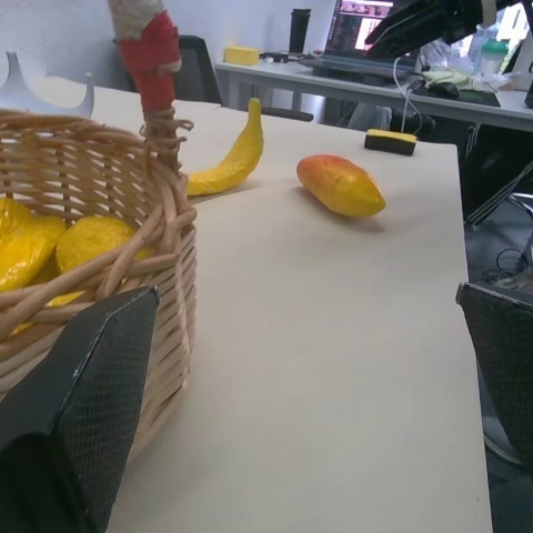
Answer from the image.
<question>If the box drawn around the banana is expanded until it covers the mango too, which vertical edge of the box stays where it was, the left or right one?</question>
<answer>Left</answer>
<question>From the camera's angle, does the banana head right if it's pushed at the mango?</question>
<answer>Yes</answer>
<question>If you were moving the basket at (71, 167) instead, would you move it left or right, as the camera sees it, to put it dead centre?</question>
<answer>Right</answer>
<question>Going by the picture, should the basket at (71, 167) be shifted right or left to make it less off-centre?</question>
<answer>Right</answer>
